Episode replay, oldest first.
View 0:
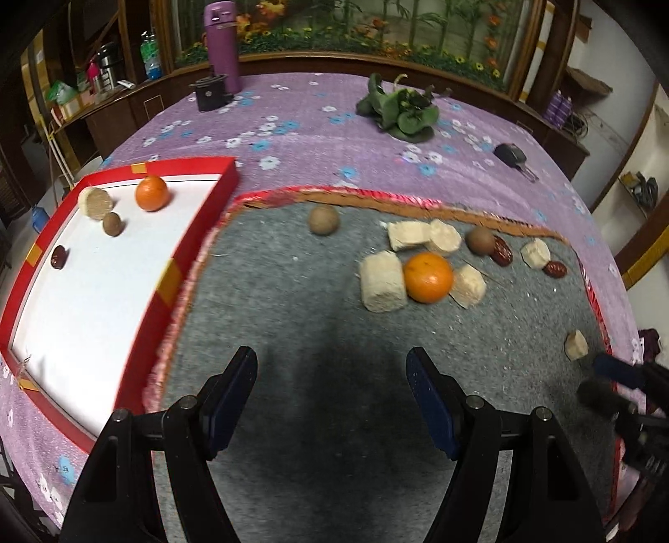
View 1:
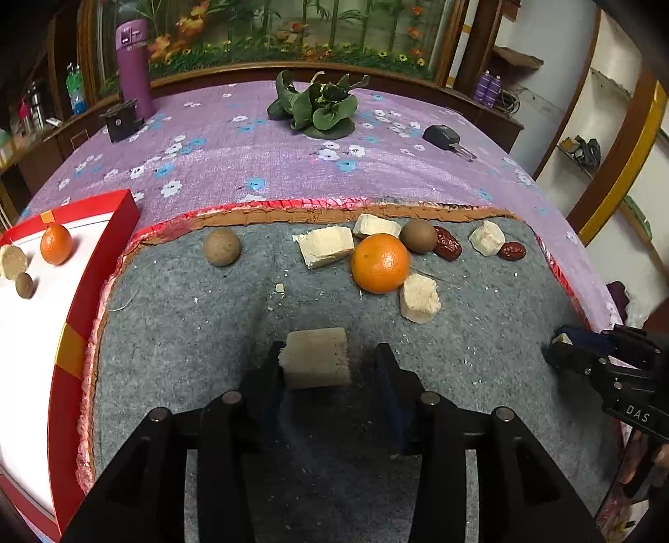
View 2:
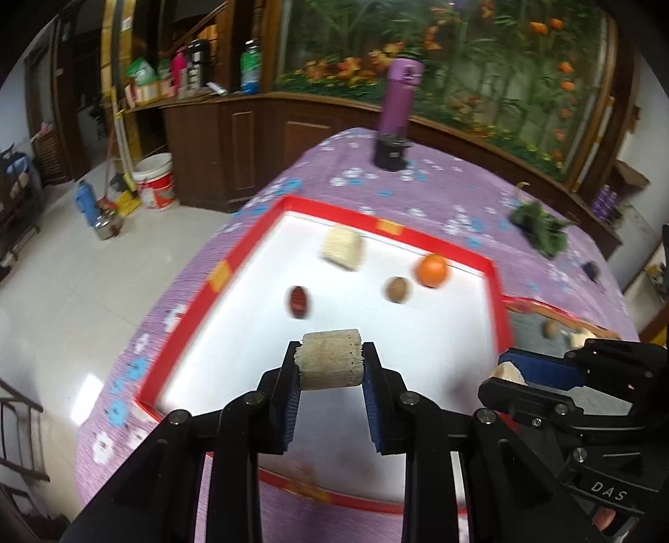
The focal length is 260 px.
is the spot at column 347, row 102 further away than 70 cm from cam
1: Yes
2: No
1
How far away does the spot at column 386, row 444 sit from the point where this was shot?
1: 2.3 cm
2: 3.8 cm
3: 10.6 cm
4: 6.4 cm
4
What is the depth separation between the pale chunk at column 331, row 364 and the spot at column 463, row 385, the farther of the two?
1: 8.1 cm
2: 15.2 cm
1
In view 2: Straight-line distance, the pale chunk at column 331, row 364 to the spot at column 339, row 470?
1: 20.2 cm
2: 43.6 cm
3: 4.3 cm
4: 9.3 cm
4
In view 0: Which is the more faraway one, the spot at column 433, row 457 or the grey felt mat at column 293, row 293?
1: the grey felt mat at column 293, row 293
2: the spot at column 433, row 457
1
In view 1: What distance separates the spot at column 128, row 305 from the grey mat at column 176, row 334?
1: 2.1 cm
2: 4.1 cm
2
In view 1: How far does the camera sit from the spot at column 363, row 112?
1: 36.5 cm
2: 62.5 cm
1
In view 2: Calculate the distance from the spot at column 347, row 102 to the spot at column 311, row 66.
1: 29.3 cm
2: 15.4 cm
1
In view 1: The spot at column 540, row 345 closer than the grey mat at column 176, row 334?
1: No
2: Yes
1
